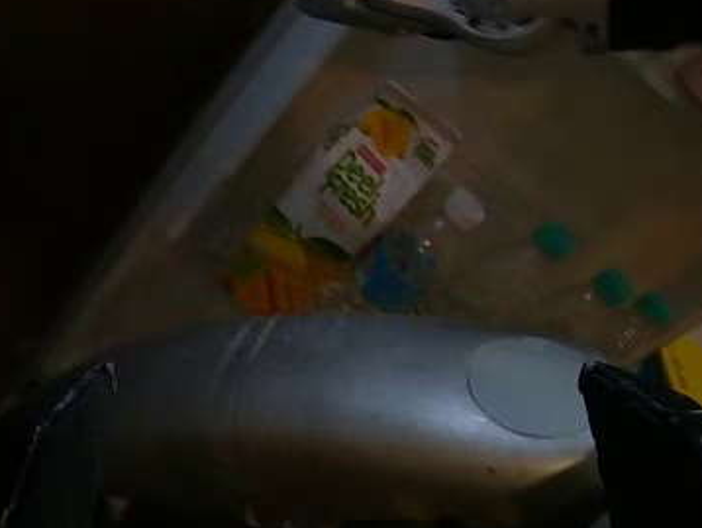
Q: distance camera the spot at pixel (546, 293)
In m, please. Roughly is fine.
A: 0.67 metres
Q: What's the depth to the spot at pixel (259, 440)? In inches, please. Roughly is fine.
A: 11 inches
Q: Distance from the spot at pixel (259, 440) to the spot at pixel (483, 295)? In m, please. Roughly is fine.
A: 0.41 metres
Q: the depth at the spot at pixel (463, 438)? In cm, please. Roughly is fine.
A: 27 centimetres
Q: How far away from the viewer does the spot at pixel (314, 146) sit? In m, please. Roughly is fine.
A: 0.63 metres
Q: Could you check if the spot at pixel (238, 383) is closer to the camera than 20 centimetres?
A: No
